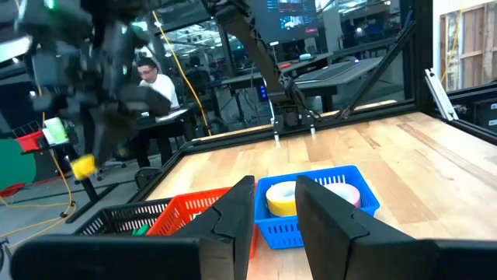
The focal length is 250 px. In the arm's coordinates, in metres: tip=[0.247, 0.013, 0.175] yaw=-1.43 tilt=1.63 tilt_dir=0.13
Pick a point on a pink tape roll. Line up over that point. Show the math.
Pink tape roll: at (344, 190)
Going straight down, the gripper lands: below the picture
Gap right in the picture ~ 0.090 m
Gap up in the picture ~ 0.209 m
Picture right, in the arm's axes = (cos(yaw), sin(yaw)) = (cos(-1.43), sin(-1.43)) = (0.140, -0.990)
Picture up, in the arm's axes = (-sin(yaw), cos(yaw)) = (0.990, 0.140)
Move = gap right * picture right + gap up * picture up = 0.090 * (0.140, -0.990) + 0.209 * (0.990, 0.140) = (0.220, -0.060) m
Goal = tip + move = (0.247, 0.013) + (0.220, -0.060) = (0.467, -0.047) m
Distance to move = sqrt(0.220**2 + (-0.060)**2) = 0.228 m
Lined up to begin with (within 0.02 m)? 0.228 >= 0.02, so no
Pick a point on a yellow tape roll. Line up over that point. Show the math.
Yellow tape roll: at (280, 194)
Going straight down, the gripper lands: below the picture
Gap right in the picture ~ 0.005 m
Gap up in the picture ~ 0.234 m
Picture right, in the arm's axes = (cos(yaw), sin(yaw)) = (cos(-1.43), sin(-1.43)) = (0.140, -0.990)
Picture up, in the arm's axes = (-sin(yaw), cos(yaw)) = (0.990, 0.140)
Move = gap right * picture right + gap up * picture up = 0.005 * (0.140, -0.990) + 0.234 * (0.990, 0.140) = (0.232, 0.028) m
Goal = tip + move = (0.247, 0.013) + (0.232, 0.028) = (0.479, 0.041) m
Distance to move = sqrt(0.232**2 + 0.028**2) = 0.234 m
Lined up to begin with (within 0.02 m)? 0.234 >= 0.02, so no
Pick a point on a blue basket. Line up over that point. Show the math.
Blue basket: at (280, 229)
Going straight down, the gripper lands: below the picture
Gap right in the picture ~ -0.005 m
Gap up in the picture ~ 0.170 m
Picture right, in the arm's axes = (cos(yaw), sin(yaw)) = (cos(-1.43), sin(-1.43)) = (0.140, -0.990)
Picture up, in the arm's axes = (-sin(yaw), cos(yaw)) = (0.990, 0.140)
Move = gap right * picture right + gap up * picture up = -0.005 * (0.140, -0.990) + 0.170 * (0.990, 0.140) = (0.168, 0.029) m
Goal = tip + move = (0.247, 0.013) + (0.168, 0.029) = (0.415, 0.042) m
Distance to move = sqrt(0.168**2 + 0.029**2) = 0.170 m
Lined up to begin with (within 0.02 m)? 0.170 >= 0.02, so no
